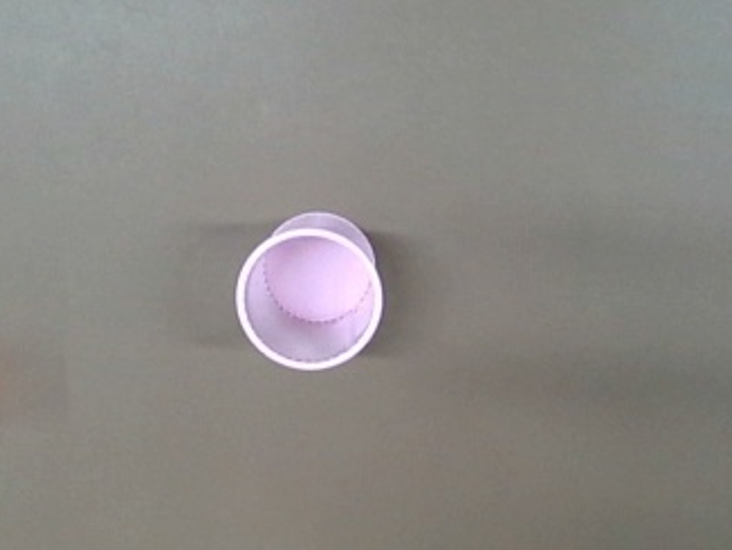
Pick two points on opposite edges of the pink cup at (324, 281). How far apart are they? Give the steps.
Physical span ≈ 9.7 cm
Edges: (258, 348), (366, 240)
Span in the image = √((366 - 258)² + (348 - 240)²) = 153 px
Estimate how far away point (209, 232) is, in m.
0.631
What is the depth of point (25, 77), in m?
0.607
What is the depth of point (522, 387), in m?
0.653
